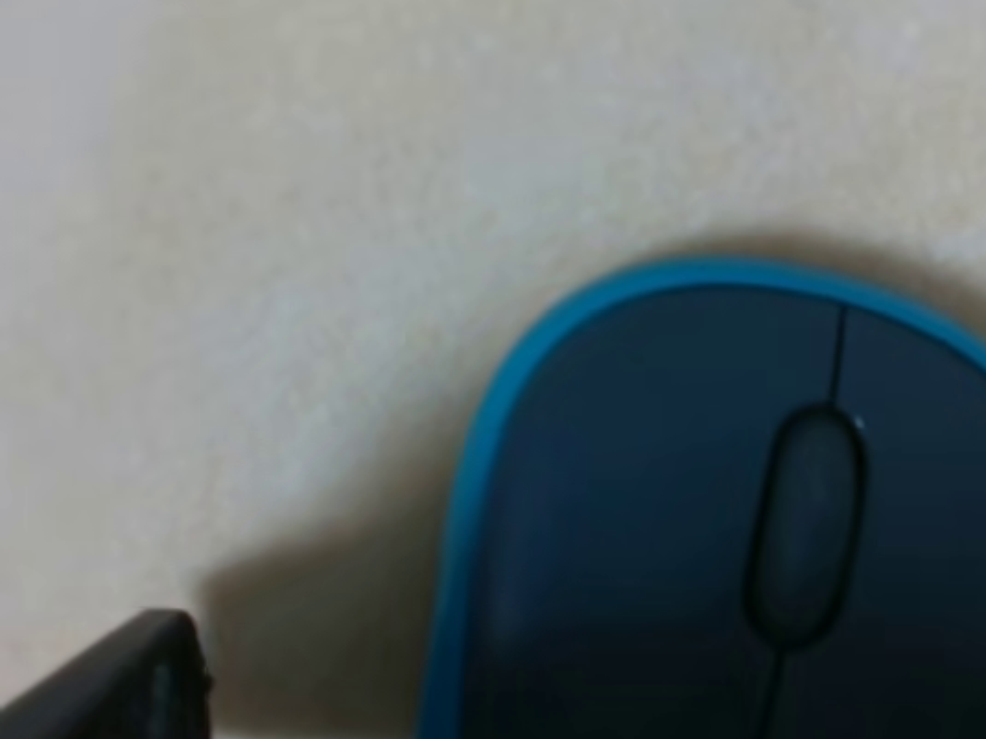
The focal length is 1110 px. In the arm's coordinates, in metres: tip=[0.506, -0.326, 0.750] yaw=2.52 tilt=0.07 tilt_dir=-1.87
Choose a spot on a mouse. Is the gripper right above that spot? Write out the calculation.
Mouse: pixel (754, 566)
Where the gripper would land: (630, 692)
Error right in the image ~ 0.011 m
Error up in the image ~ 0.024 m
Image right, in the arm's axes = (cos(yaw), sin(yaw)) = (cos(2.52), sin(2.52)) = (-0.813, 0.582)
Image up, in the arm's axes = (-sin(yaw), cos(yaw)) = (-0.582, -0.813)
Move = error right * image right + error up * image up = 0.011 * (-0.813, 0.582) + 0.024 * (-0.582, -0.813) = (-0.023, -0.013) m
New position = tip + move = (0.506, -0.326) + (-0.023, -0.013) = (0.483, -0.339) m
Length of the move = sqrt((-0.023)**2 + (-0.013)**2) = 0.026 m
Lined up (within 0.02 m)? 0.026 >= 0.02, so no
